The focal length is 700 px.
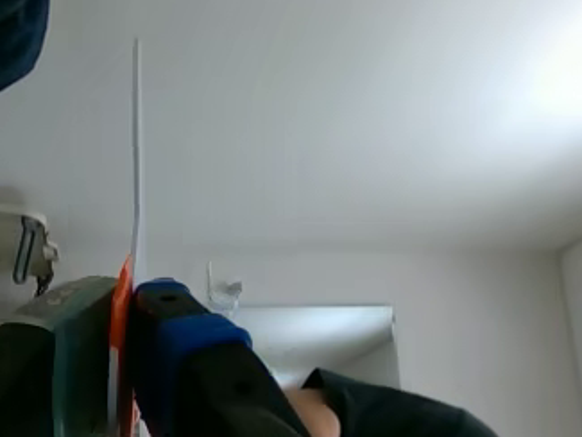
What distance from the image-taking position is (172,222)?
7.441 feet

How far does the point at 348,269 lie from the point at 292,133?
2.918 feet

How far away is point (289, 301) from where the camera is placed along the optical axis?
99.17 inches

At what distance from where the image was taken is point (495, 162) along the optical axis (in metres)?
1.983

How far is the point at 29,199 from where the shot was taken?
2.023m

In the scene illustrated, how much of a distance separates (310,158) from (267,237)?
0.571m

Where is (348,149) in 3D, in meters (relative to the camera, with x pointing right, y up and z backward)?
(0.142, 0.176, -1.883)

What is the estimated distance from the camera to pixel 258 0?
134.7 cm

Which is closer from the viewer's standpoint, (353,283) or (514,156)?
(514,156)

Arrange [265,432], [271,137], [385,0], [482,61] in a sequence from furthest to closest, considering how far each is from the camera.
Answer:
[271,137], [482,61], [385,0], [265,432]

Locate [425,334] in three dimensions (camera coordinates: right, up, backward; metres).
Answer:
(0.468, -0.412, -2.537)

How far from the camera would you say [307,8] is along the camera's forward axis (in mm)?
1379

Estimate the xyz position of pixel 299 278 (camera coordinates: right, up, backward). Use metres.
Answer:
(0.027, -0.218, -2.540)

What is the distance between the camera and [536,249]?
2.593 m

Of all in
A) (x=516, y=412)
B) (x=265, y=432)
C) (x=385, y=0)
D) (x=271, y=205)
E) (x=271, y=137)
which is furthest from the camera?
(x=516, y=412)

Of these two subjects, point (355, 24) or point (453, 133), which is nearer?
point (355, 24)

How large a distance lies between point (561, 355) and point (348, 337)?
0.741 m

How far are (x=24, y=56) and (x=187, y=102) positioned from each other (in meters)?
1.034

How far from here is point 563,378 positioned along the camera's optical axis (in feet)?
8.348

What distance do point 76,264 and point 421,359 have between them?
127.6 centimetres

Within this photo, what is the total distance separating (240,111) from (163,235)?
804mm

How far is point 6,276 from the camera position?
240.6 centimetres

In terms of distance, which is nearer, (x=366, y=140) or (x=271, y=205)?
(x=366, y=140)
